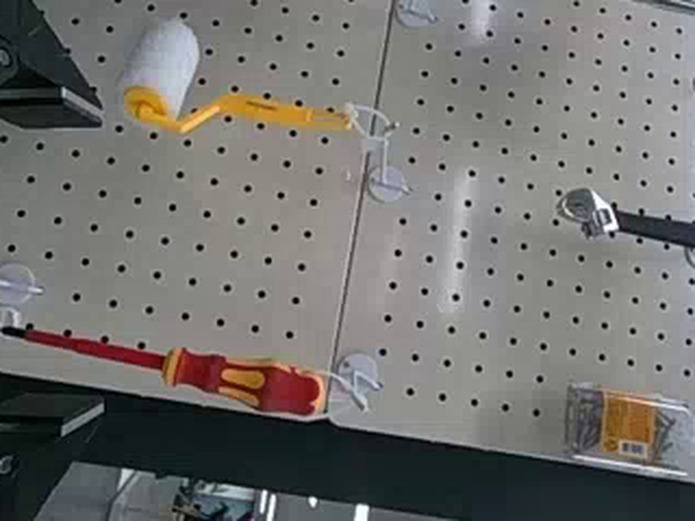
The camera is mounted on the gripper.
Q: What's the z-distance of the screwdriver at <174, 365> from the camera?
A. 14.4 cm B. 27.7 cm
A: B
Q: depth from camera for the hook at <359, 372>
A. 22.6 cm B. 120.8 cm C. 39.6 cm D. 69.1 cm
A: C
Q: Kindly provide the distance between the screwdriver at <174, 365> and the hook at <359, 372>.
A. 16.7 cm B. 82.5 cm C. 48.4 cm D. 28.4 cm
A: A
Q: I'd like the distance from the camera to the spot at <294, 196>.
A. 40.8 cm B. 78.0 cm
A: A
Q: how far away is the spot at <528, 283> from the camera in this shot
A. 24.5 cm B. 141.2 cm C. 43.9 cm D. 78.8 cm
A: C
